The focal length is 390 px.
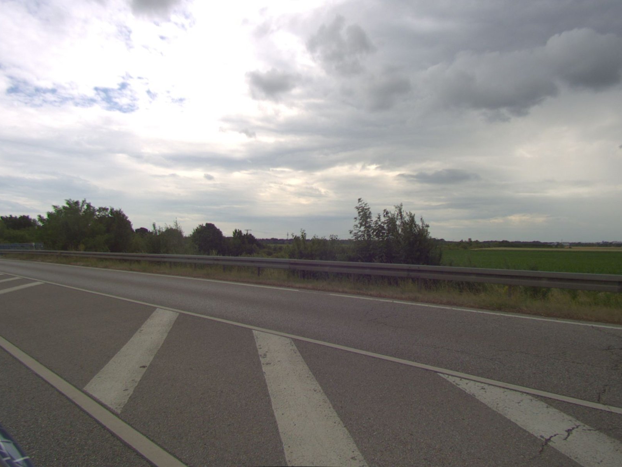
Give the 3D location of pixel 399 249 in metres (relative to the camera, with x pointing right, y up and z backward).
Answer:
(3.20, -0.57, -14.15)

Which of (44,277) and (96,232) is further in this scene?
(96,232)

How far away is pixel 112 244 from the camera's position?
3458cm

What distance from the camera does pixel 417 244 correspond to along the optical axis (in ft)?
42.7

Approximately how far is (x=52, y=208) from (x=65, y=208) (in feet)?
3.24

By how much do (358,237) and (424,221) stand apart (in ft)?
8.19

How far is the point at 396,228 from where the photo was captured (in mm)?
14254

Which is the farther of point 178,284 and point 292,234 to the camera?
point 292,234

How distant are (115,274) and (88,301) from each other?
8242mm

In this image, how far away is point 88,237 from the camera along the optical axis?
106ft

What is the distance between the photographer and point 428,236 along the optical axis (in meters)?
13.2

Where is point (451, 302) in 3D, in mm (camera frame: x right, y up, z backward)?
(2969, -1408, -8326)

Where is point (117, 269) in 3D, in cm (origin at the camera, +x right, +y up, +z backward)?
(-940, -172, -1853)

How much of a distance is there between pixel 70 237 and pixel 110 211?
6070mm

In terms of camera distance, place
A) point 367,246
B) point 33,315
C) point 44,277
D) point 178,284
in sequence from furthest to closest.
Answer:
point 44,277 → point 367,246 → point 178,284 → point 33,315

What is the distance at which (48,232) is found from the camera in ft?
103

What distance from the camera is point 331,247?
1350 cm

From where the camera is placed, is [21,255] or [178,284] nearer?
[178,284]

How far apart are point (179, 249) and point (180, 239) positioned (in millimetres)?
3162

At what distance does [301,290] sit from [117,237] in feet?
99.0

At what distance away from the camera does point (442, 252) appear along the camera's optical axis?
1333 cm

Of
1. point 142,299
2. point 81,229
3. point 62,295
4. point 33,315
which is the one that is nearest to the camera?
point 33,315

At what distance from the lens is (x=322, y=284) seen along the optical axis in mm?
11441
